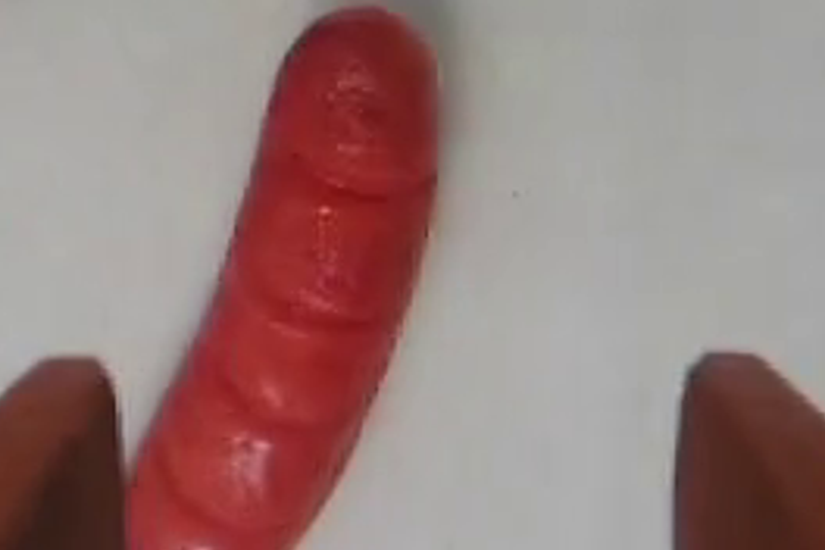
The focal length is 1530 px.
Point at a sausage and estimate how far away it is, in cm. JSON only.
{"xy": [251, 435], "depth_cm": 21.7}
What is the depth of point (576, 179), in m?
0.246
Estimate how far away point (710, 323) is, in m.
0.243
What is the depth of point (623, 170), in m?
0.246
